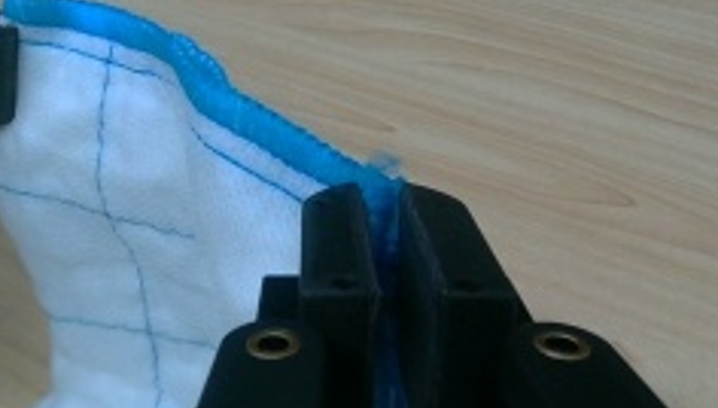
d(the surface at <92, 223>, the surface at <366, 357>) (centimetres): 10
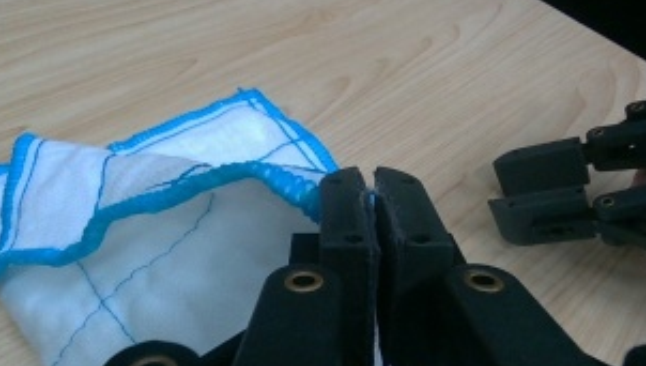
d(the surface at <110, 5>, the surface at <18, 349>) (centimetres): 22
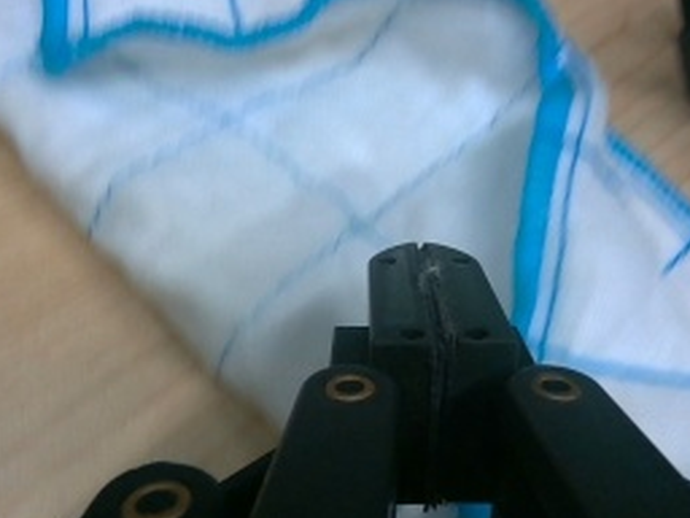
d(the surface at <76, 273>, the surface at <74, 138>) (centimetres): 3
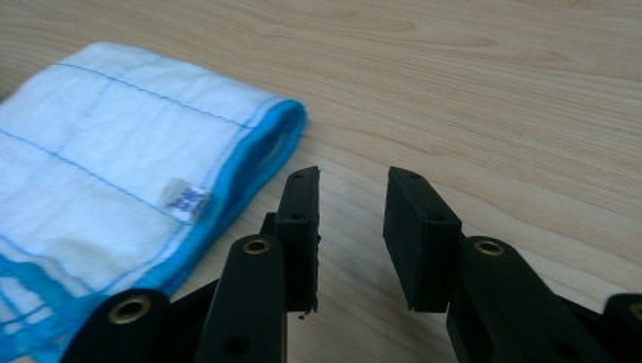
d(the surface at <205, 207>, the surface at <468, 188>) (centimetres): 11
